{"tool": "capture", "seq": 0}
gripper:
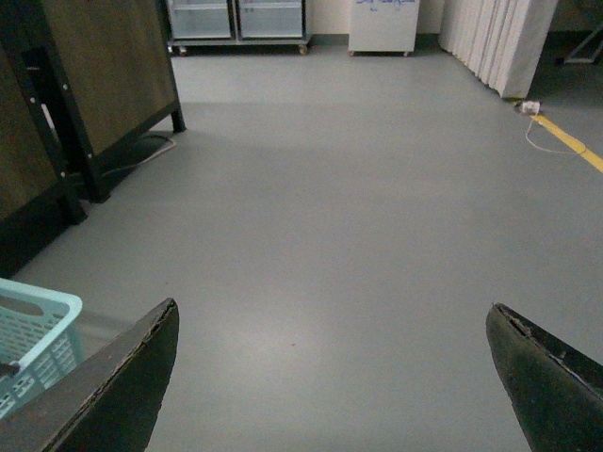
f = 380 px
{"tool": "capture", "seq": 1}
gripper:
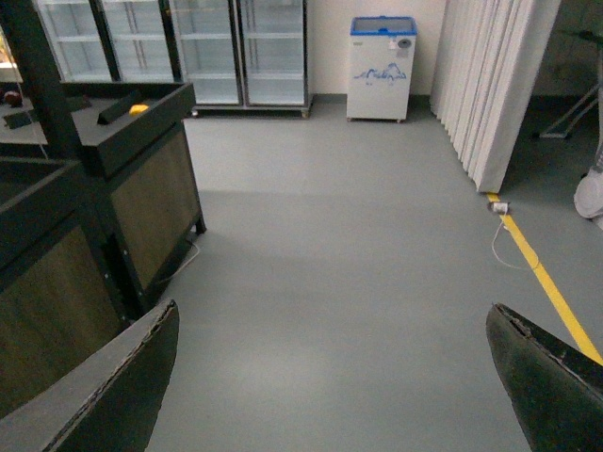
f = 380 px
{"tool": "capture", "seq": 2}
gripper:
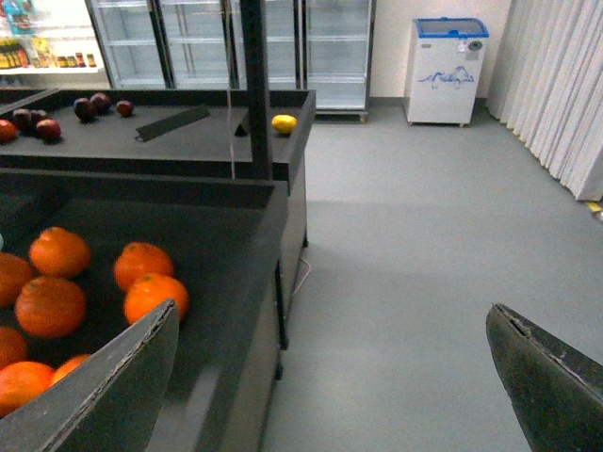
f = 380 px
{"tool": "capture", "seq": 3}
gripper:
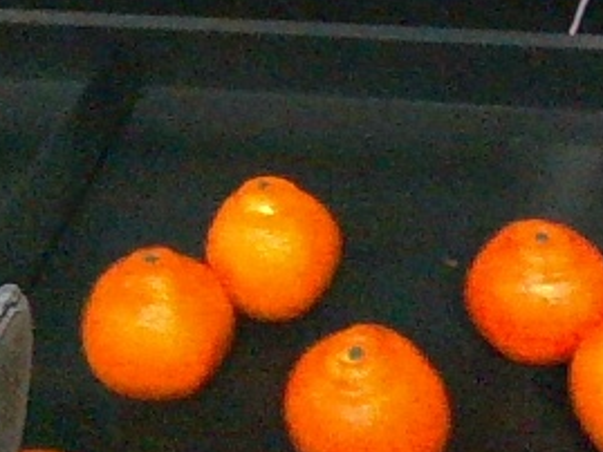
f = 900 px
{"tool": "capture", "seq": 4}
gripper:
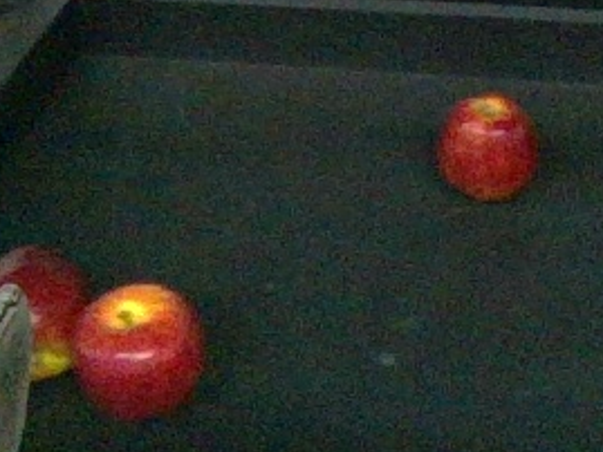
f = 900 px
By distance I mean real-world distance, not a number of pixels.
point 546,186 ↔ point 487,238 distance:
9 cm
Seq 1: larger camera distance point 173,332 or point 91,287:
Point 91,287
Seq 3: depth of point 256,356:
62 cm
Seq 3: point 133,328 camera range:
55 cm
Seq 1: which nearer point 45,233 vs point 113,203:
Point 45,233
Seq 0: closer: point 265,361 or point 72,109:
Point 265,361
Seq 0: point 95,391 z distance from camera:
7 cm
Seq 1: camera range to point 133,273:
124 cm
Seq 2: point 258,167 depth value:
92 cm
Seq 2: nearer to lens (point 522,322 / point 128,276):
Point 522,322
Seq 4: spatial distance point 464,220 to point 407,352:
15 cm
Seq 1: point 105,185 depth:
111 cm
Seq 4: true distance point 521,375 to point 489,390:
3 cm
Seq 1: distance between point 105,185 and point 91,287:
30 cm
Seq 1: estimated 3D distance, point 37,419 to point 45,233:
103 cm
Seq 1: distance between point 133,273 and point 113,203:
25 cm
